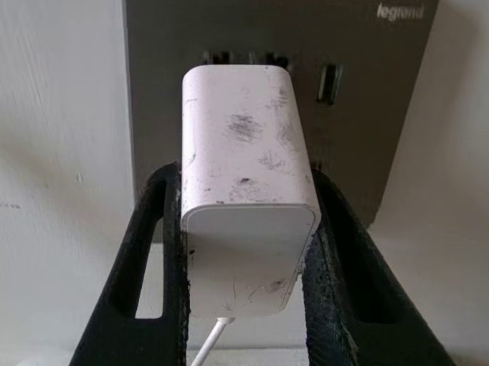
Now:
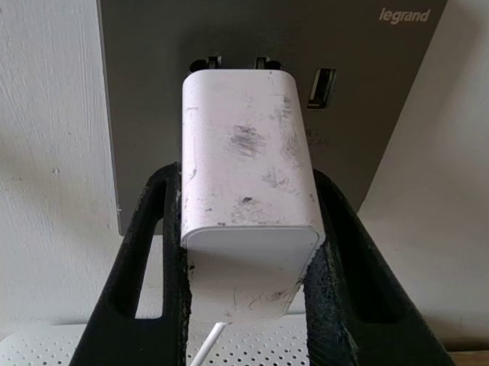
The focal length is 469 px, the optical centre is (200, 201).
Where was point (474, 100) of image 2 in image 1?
[480, 104]
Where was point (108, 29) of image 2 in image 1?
[132, 28]
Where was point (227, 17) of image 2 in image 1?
[238, 16]
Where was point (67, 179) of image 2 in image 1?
[89, 185]
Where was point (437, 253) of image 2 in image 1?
[463, 275]
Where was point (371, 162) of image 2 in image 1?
[383, 165]
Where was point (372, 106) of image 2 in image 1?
[379, 104]
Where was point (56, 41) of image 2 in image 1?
[86, 46]
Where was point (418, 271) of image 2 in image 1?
[445, 297]
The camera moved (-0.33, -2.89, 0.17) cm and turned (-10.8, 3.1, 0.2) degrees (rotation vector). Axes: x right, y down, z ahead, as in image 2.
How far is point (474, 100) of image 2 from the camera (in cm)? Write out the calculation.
In image 1: (480, 104)
Lens distortion: small
Without the rotation = (480, 104) rotated by (10.8, -3.1, -0.2) degrees = (461, 11)
Shift in y = 11 − 100 = -89 px
Pixels from centre = 11 − 201 = -190 px
Depth = (focal length × move down − pixels from centre × move ahead) / shift = (469 × (-2.89) − (-190) × 0.17) / (-89) = (-1355.41 − (-32.3)) / (-89) = -1323.11 / (-89) = 14.9 cm
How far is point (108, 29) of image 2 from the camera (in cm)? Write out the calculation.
In image 1: (132, 28)
Lens distortion: small
Without the rotation = (132, 28) rotated by (10.8, -3.1, -0.2) degrees = (97, -83)
Shift in y = -83 − 29 = -112 px
Pixels from centre = -83 − 201 = -284 px
Depth = (focal length × move down − pixels from centre × move ahead) / shift = (469 × (-2.89) − (-284) × 0.17) / (-112) = (-1355.41 − (-48.28)) / (-112) = -1307.13 / (-112) = 11.7 cm
